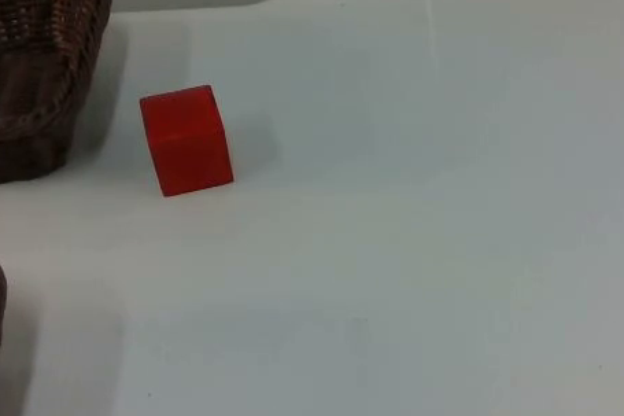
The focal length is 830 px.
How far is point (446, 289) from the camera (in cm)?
50.3
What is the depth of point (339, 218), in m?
0.546
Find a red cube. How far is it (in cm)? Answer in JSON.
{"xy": [185, 140], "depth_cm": 53.6}
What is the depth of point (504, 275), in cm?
50.8
